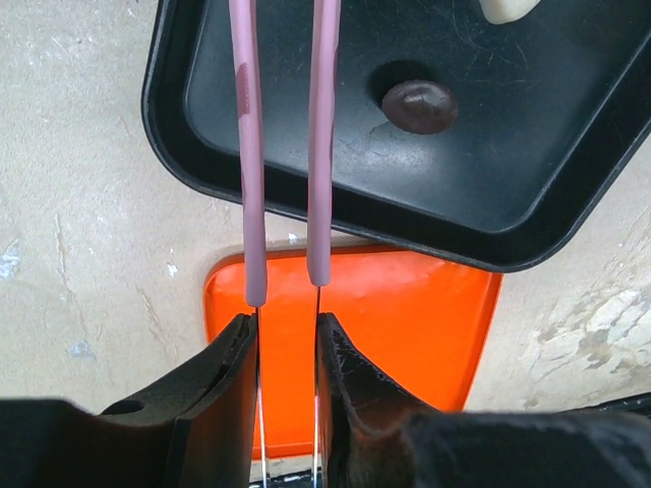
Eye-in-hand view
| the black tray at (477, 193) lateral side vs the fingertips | Right. |
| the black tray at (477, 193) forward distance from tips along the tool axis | 0.114 m. |
